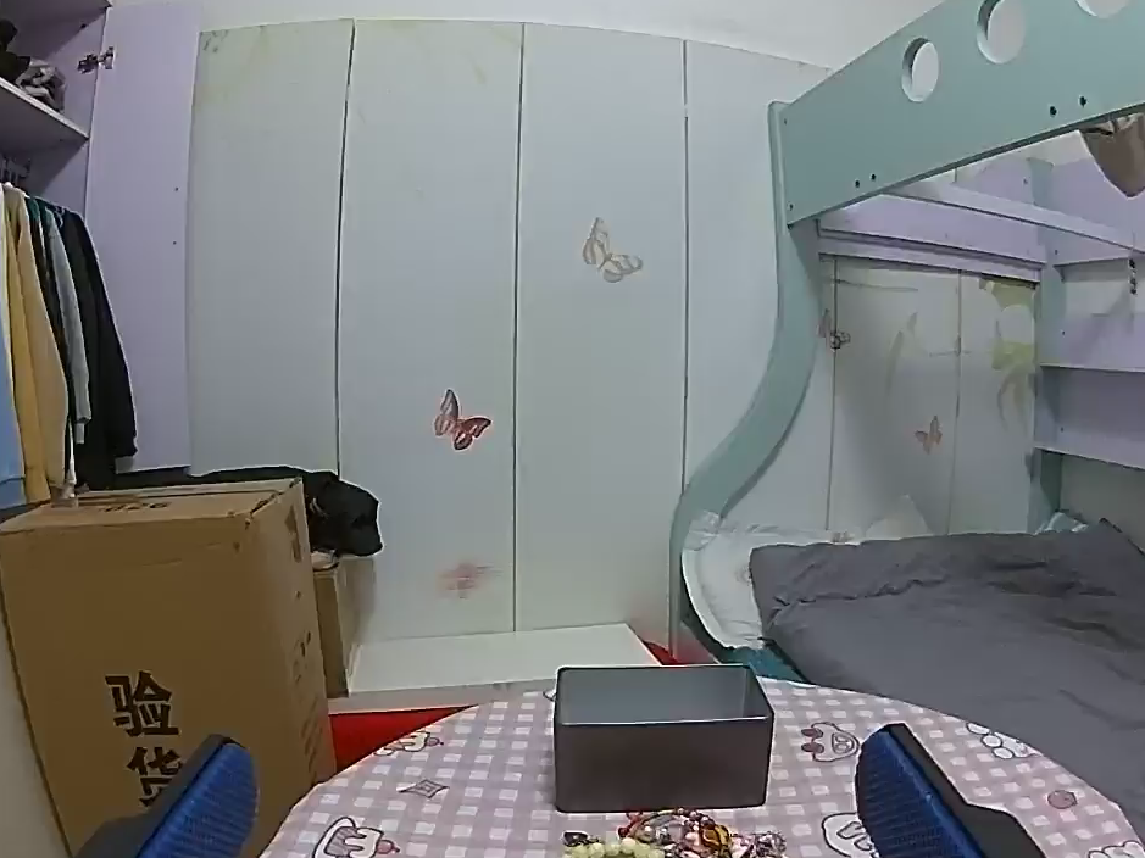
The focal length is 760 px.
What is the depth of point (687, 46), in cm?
156.8
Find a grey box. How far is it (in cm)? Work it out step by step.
Location: (637, 737)
Edge pixels: (553, 741), (771, 735)
Size in pixels = sqrt((771 - 553)^2 + (741 - 735)^2) = 218 px
True size ≈ 14.0 cm
Depth = focal length * true size / size in pixels = 760 * 14.0 / 218 = 48.8 cm
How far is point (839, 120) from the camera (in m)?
1.322
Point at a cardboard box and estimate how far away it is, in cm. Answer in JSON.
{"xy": [162, 616], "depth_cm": 92.4}
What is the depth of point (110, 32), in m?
1.238
